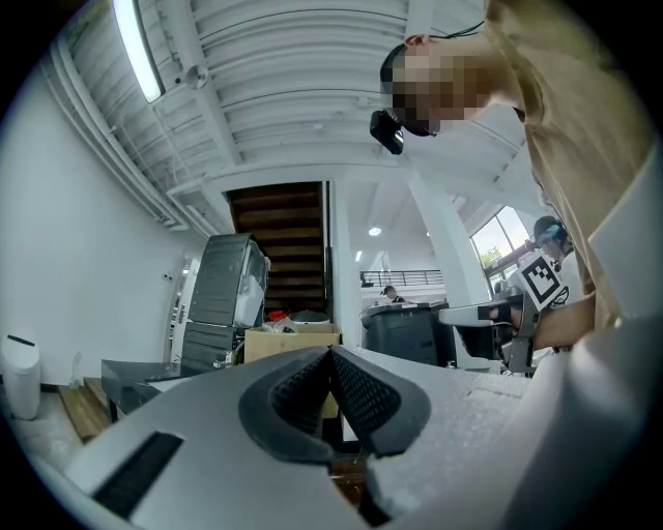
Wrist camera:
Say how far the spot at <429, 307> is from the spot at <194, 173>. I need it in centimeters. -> Straight line: 309 centimetres.
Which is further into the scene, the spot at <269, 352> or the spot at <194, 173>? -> The spot at <194, 173> is farther.
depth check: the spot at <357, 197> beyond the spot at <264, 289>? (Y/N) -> Y
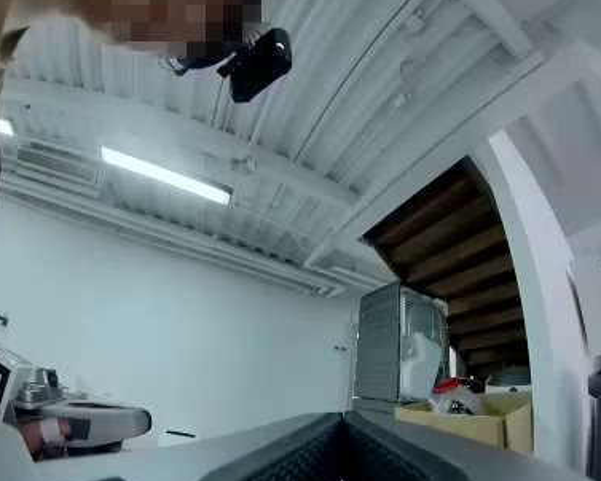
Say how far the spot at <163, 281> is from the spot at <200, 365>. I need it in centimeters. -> Straight line: 111 centimetres.
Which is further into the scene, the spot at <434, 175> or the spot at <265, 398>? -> The spot at <265, 398> is farther.
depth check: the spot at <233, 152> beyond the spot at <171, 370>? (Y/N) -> N
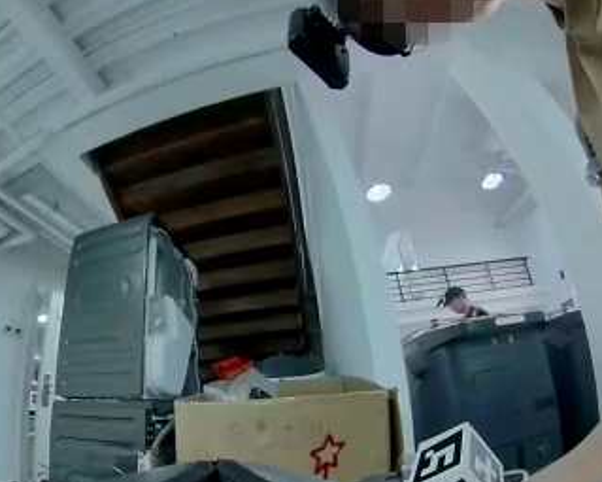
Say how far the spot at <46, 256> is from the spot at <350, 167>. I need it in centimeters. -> Straight line: 311 centimetres.
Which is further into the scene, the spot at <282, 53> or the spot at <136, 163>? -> The spot at <136, 163> is farther.
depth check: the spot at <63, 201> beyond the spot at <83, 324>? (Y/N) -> Y
